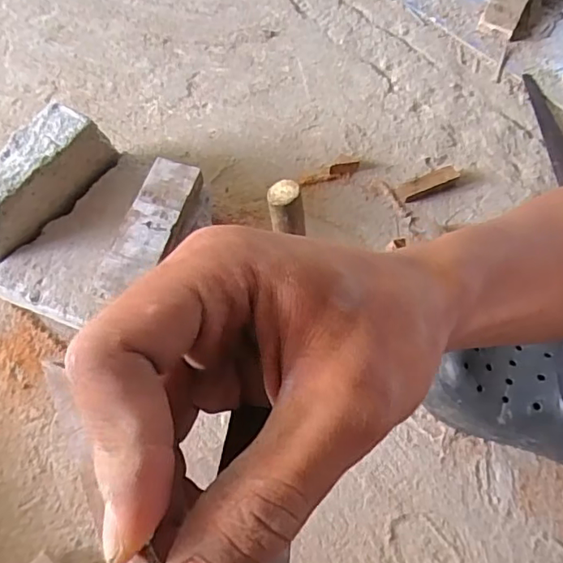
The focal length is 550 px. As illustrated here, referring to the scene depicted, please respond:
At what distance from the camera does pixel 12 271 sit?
1.838 feet

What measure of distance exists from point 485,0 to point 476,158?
0.978 feet

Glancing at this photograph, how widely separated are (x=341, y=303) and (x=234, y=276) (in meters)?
0.029

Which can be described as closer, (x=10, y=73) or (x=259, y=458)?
(x=259, y=458)

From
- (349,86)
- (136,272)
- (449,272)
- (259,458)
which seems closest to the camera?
(259,458)

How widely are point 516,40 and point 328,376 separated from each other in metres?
0.823

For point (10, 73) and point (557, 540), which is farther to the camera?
point (10, 73)

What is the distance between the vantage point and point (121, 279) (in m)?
0.531

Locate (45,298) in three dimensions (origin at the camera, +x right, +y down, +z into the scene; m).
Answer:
(-0.238, 0.015, 0.555)

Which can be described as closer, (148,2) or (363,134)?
(363,134)

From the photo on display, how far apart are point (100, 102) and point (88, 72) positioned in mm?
57

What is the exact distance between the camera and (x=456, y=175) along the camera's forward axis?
2.259 ft

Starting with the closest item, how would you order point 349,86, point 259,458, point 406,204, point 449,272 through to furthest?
point 259,458 < point 449,272 < point 406,204 < point 349,86

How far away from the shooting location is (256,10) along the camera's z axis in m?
0.794

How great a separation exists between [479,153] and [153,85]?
1.493 ft

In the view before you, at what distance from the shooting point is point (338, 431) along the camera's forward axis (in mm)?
131

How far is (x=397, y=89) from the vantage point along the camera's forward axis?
0.757 m

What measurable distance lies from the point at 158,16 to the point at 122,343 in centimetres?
78.5

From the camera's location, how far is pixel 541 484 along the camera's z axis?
0.568 meters

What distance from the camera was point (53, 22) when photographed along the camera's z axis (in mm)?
773

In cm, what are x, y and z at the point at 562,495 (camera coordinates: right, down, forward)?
(28.0, 21.0, 56.5)

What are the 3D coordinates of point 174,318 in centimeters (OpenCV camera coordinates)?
(-2.5, 0.8, 13.2)

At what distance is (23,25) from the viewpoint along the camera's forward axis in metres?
0.773
